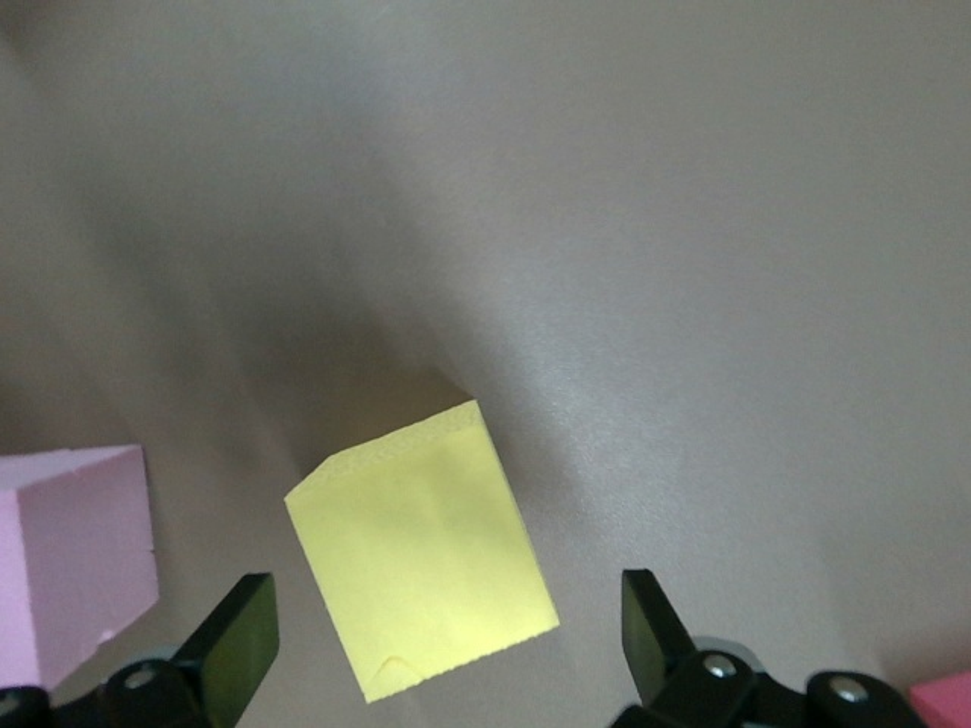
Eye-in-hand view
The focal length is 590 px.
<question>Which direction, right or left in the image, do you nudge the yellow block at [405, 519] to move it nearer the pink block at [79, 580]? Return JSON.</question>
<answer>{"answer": "left"}</answer>
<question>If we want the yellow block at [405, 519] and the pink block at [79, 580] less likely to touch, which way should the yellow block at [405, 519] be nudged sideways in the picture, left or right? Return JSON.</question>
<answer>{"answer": "right"}</answer>
